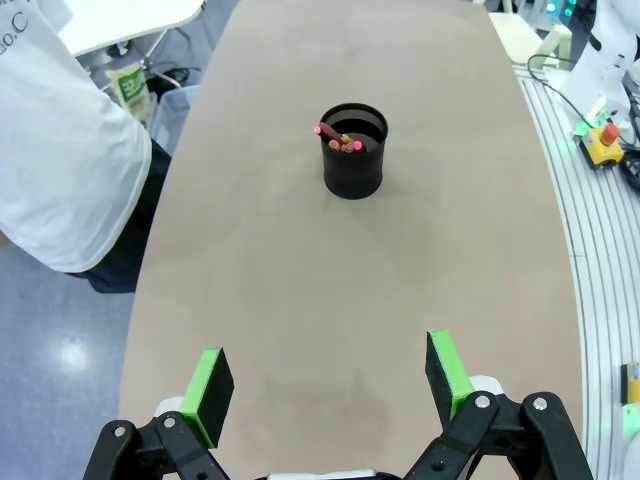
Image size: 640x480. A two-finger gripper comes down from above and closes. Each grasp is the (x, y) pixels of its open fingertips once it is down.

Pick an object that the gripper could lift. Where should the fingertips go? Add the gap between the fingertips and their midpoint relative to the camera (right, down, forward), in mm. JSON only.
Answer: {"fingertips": [[310, 143], [385, 157]], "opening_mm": 88, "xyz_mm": [29, -113, 407]}

